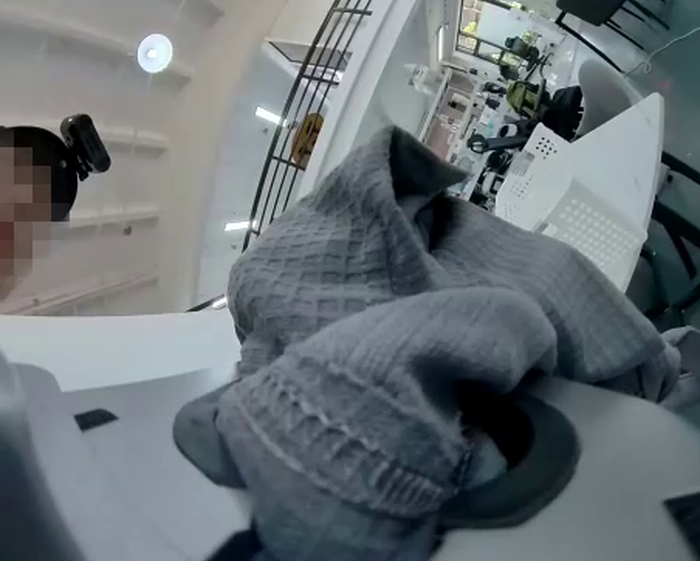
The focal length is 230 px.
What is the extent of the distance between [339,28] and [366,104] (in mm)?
1610

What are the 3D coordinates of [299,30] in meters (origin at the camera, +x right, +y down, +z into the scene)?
(-1.030, -4.338, 2.710)

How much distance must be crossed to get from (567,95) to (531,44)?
16.385 feet

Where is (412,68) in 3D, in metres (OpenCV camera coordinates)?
(0.818, -2.861, 2.326)

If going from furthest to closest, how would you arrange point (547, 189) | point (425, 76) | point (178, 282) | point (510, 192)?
point (178, 282), point (425, 76), point (510, 192), point (547, 189)

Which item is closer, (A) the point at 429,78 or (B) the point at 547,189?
(B) the point at 547,189

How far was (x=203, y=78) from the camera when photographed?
10.584 feet

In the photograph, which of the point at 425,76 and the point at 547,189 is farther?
the point at 425,76

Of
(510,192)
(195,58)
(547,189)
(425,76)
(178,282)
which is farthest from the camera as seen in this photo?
(178,282)

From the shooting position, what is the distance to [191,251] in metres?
4.737

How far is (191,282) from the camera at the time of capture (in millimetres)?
5066

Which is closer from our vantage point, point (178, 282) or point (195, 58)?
point (195, 58)

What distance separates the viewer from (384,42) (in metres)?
2.121

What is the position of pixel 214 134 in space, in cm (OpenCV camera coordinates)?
(-272.8, -272.9, 370.3)

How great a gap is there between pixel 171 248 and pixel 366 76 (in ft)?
17.541

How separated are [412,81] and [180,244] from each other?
556.7 cm

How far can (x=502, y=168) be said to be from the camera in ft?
8.121

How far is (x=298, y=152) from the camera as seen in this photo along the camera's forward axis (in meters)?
3.372

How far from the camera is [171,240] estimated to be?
15.305 feet

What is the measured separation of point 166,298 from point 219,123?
4436mm

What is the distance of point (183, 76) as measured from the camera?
125.41 inches

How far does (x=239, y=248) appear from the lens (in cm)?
690.6

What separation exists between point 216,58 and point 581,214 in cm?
589.0
